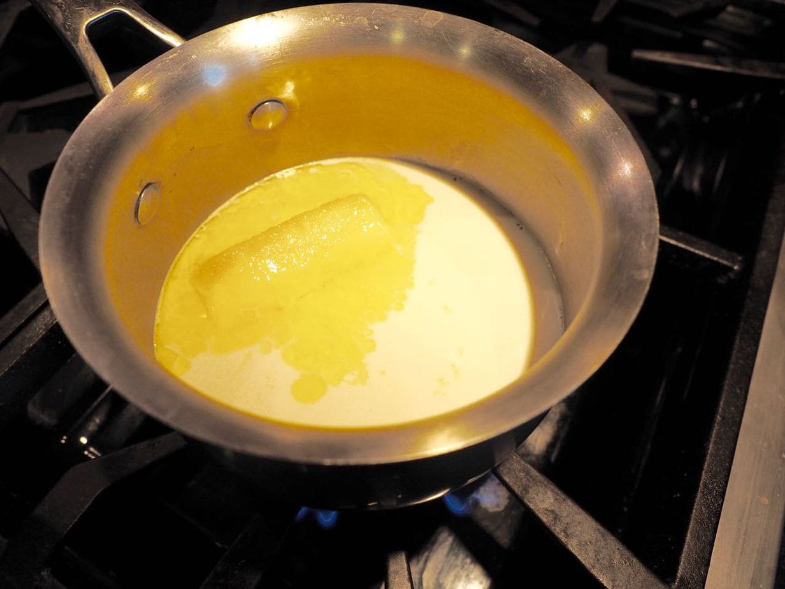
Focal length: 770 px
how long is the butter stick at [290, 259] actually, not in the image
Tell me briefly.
My estimate is 80 mm.

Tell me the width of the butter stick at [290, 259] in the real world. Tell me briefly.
Around 30 mm across.

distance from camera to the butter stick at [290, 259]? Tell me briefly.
The butter stick at [290, 259] sits about 313 mm away.

